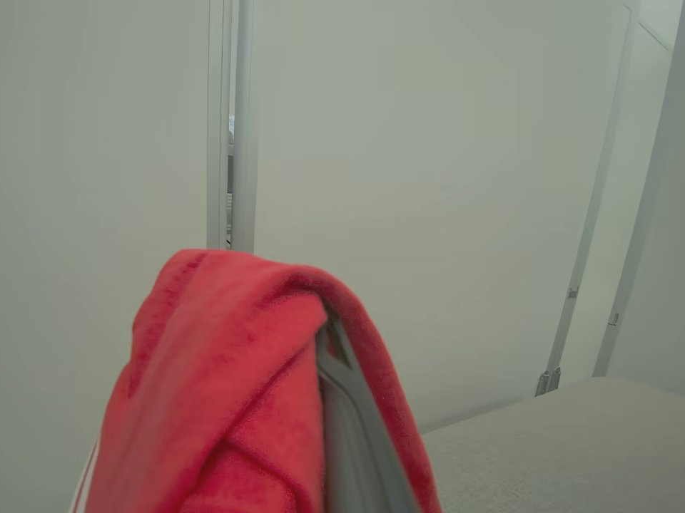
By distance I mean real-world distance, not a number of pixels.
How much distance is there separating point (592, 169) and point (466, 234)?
1.492 ft

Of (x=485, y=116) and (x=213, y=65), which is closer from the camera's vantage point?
(x=213, y=65)

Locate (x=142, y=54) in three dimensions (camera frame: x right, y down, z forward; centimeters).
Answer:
(-24.2, -24.6, 39.3)

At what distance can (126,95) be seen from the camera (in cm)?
40.0

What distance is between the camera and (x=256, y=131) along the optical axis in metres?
0.511

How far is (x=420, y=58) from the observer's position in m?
0.600

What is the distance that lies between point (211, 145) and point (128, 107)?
0.115m

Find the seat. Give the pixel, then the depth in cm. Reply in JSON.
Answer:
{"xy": [596, 442], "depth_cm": 50.9}

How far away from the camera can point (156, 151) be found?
44.0 centimetres

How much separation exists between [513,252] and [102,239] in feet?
2.889

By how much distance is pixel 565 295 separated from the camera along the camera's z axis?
3.518 feet

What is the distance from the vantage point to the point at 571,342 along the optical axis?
1.090 m

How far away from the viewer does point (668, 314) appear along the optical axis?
0.957 metres

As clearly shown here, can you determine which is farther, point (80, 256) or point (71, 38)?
point (80, 256)

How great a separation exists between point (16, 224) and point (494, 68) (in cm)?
81.7

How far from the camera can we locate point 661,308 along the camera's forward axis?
970mm

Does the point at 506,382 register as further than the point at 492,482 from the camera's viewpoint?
Yes

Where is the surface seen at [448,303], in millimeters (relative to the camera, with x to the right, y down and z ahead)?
(240, 108, 840)
